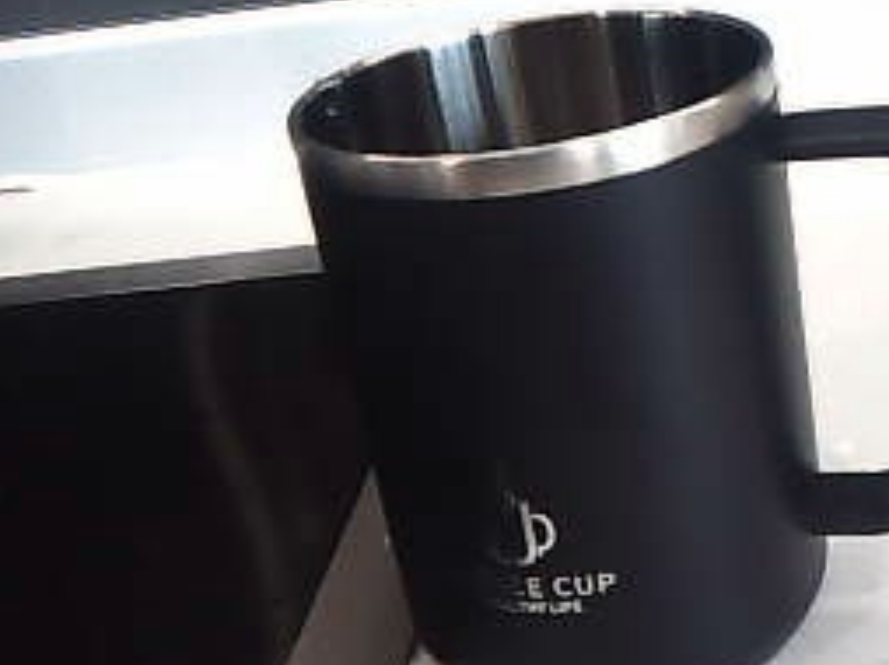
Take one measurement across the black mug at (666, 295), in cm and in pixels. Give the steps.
Actual span ~ 12.6 cm
Edge pixels: (596, 14), (758, 663)
Span in pixels = sqrt((758 - 596)**2 + (663 - 14)**2) = 669 px
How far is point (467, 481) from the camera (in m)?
0.263
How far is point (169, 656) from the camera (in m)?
0.540
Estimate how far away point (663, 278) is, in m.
0.249
